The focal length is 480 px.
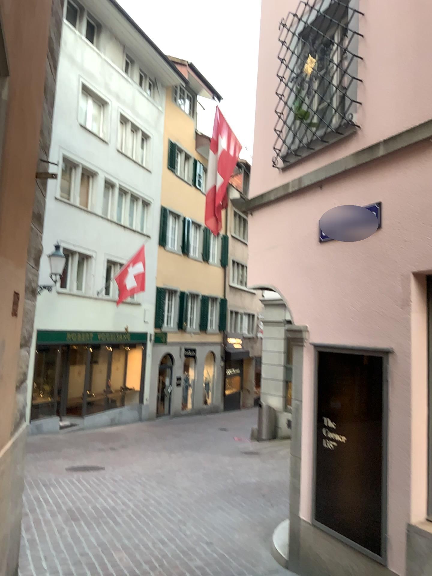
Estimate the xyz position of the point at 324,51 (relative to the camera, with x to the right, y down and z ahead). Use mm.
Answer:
(1013, -2220, 4562)

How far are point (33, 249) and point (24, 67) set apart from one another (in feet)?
3.25

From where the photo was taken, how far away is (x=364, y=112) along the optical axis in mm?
4066

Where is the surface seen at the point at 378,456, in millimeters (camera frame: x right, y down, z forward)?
(1206, 1276, 3609)

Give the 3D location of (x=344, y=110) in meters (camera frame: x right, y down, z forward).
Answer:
(1.13, -1.56, 4.27)

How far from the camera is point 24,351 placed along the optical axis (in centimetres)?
304

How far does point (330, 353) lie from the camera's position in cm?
420

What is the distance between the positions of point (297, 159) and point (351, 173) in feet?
2.59

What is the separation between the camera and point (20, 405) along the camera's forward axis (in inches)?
118

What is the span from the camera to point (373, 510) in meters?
3.63

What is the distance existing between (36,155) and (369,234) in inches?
102

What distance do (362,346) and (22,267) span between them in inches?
102

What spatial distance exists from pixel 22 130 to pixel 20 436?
1.82m

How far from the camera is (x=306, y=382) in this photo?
4.52 meters

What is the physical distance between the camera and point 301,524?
4406 mm

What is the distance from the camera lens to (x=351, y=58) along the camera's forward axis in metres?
4.25

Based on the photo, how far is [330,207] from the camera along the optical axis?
4375 millimetres

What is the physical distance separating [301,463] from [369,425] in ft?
3.33
